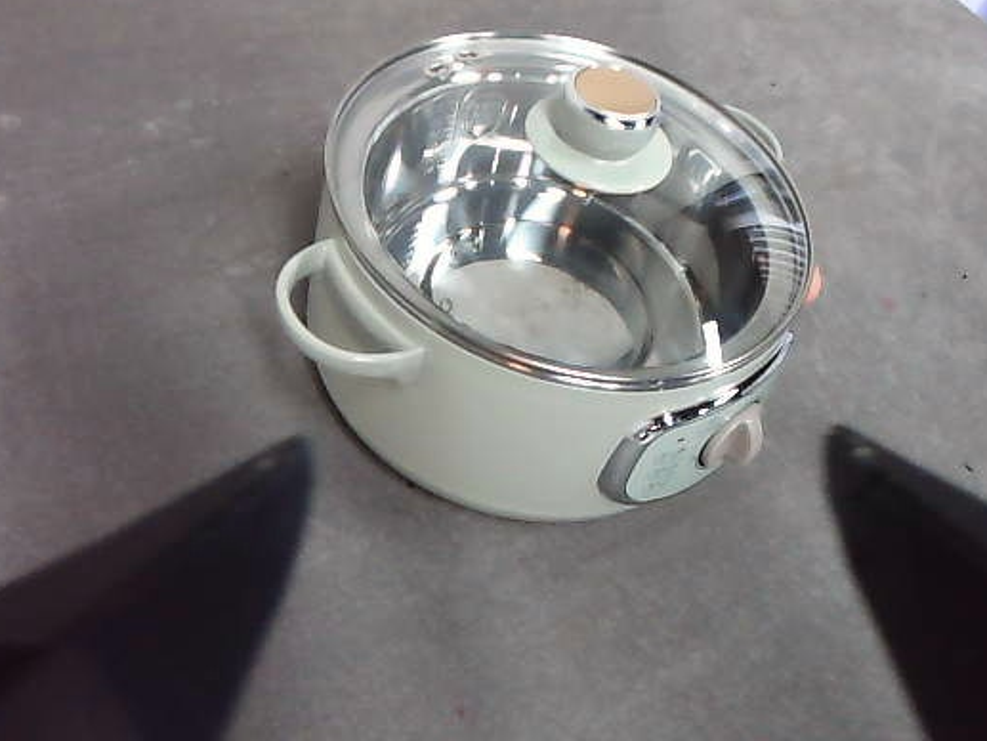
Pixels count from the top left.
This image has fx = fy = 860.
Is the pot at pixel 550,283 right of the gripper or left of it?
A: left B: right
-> A
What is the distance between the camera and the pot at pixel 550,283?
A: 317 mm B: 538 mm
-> B
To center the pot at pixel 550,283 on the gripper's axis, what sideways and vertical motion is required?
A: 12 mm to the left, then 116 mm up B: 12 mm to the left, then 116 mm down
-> B
